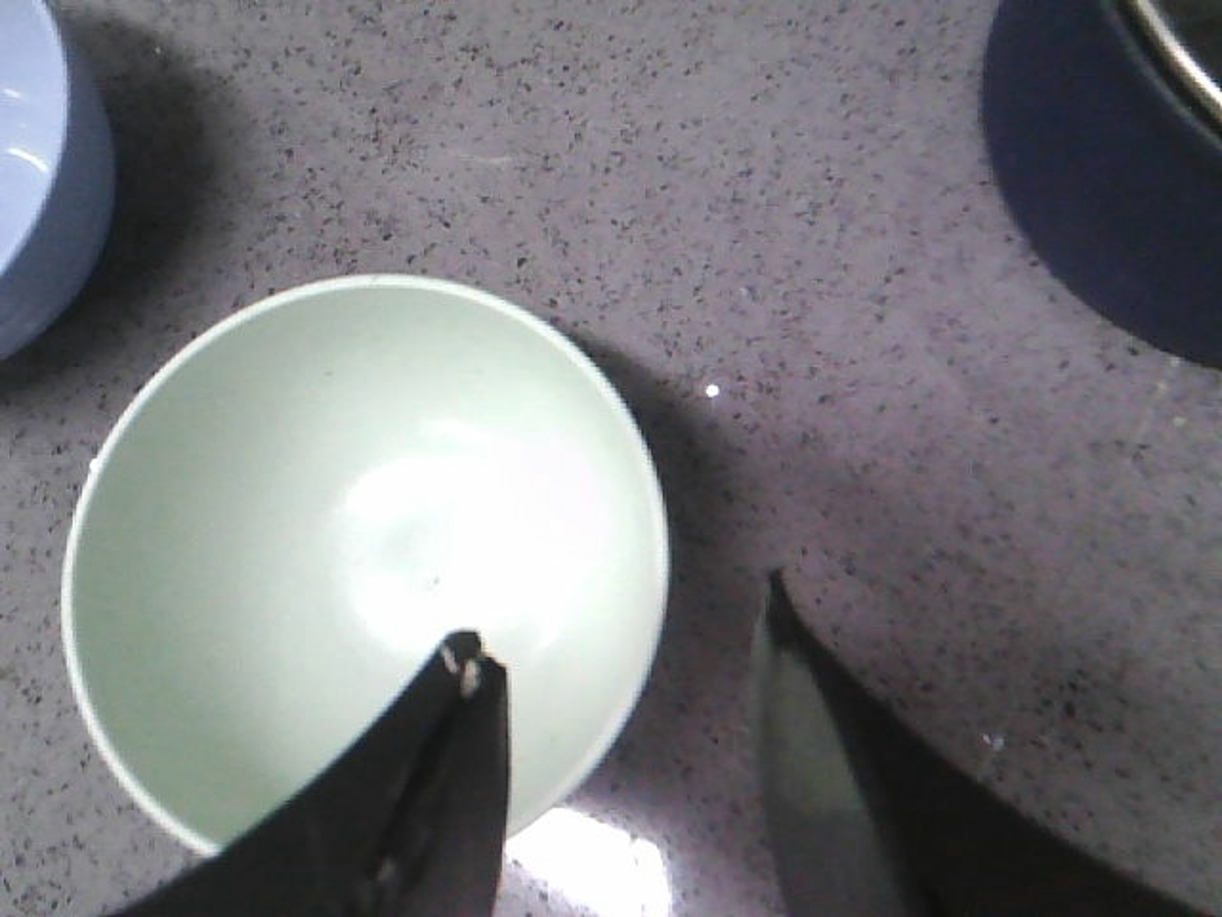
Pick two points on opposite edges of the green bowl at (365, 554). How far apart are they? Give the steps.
Real size ≈ 13.0 cm
Edge pixels: (64, 575), (669, 544)
Size in pixels = √((669 - 64)² + (575 - 544)²) = 606 px
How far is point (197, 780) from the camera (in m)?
0.200
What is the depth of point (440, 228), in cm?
27.8
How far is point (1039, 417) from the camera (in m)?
0.245
